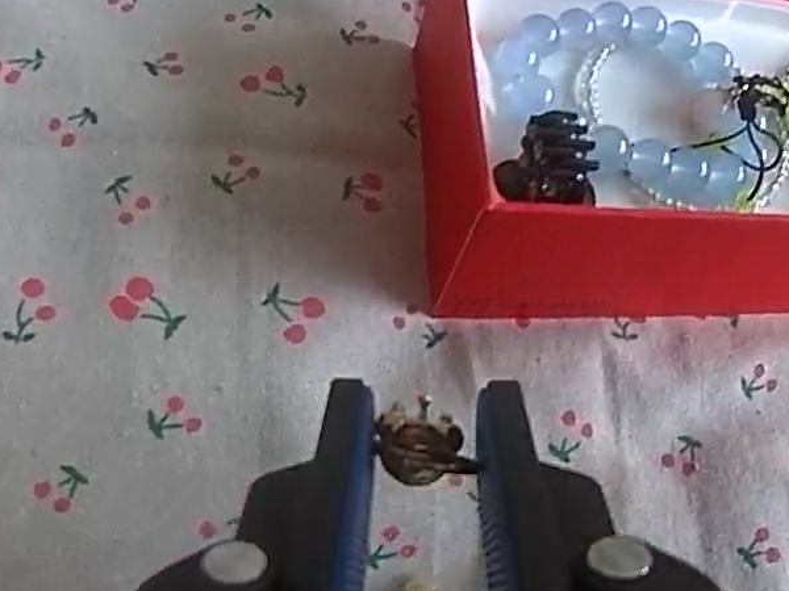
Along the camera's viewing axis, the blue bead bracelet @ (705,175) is 19 cm out.
